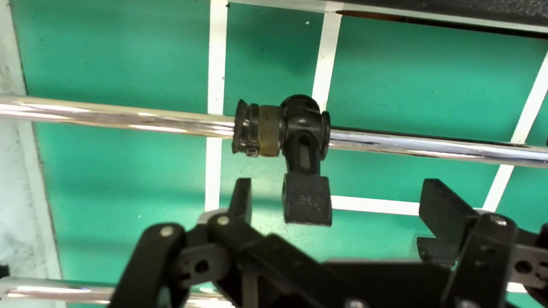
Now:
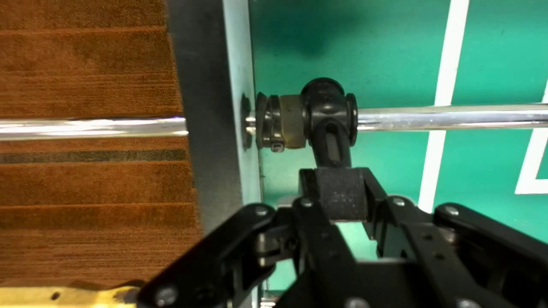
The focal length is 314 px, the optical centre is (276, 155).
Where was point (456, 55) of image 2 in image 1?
[222, 66]
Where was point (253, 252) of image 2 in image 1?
on the gripper
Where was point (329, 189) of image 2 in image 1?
moved
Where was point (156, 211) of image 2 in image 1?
hidden
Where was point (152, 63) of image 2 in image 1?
hidden
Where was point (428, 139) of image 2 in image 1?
[206, 144]
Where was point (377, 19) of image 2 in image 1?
[140, 18]
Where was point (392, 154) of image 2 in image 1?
[172, 154]
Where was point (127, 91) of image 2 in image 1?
hidden
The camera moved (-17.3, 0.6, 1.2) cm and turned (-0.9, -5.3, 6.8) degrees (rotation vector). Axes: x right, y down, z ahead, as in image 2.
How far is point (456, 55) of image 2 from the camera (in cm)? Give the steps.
Match in image 1: (222, 66)
Lens distortion: small
With the camera's turn undone = (222, 66) rotated by (0.9, 5.3, -6.8) degrees = (241, 67)
Shift in x = 241 - 456 = -215 px
Pixels from centre = 241 - 276 = -35 px
Depth = (focal length × move right - pixels from centre × move ahead) / shift = (314 × (-17.3) - (-35) × 1.2) / (-215) = (-5432.2 - (-42)) / (-215) = -5390.2 / (-215) = 25.1 cm
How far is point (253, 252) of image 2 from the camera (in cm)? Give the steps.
Match in image 1: it moves with the camera, so can't triangulate
Estimated depth ≈ 11.8 cm
